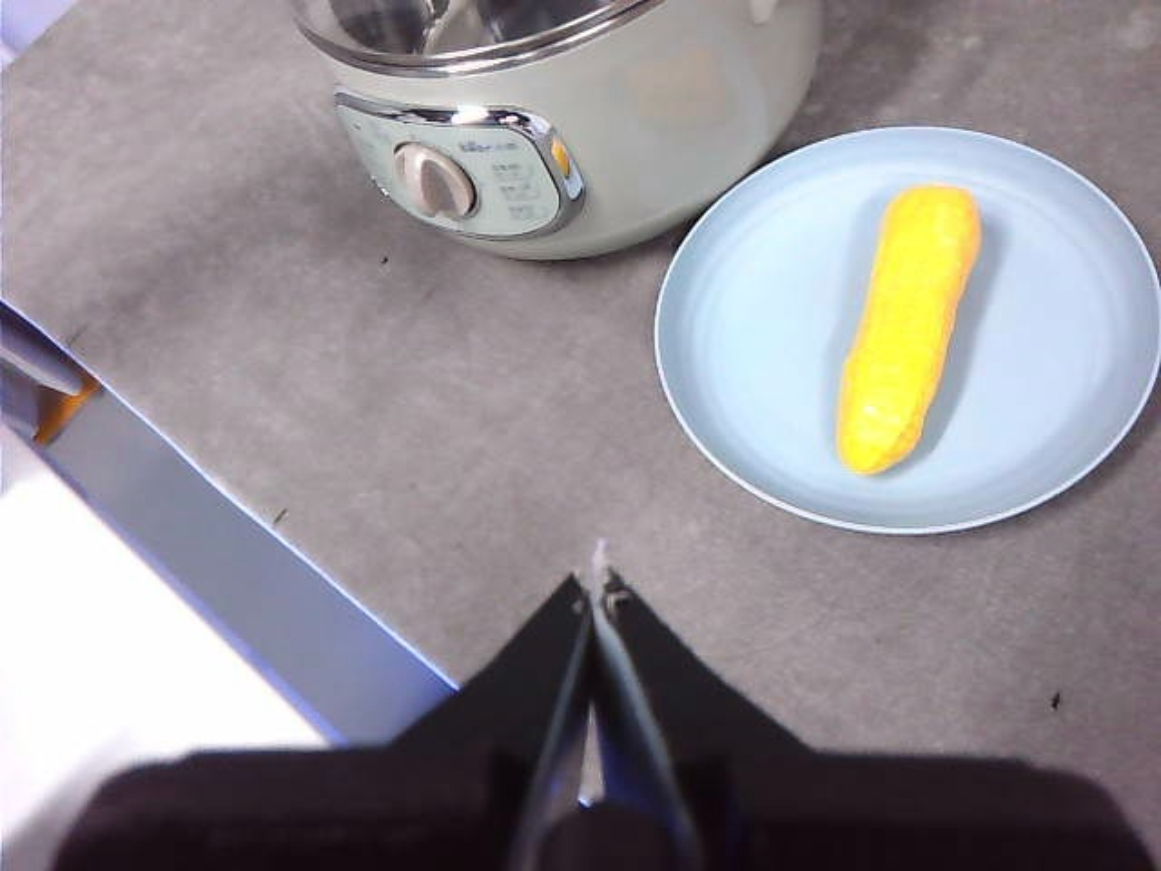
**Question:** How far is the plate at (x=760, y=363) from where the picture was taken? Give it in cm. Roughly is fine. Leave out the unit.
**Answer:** 37

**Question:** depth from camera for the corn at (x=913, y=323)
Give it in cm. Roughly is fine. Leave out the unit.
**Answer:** 32

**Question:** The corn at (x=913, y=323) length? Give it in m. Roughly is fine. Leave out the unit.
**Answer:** 0.13

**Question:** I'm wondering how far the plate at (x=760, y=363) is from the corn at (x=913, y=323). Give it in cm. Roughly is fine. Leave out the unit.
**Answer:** 7

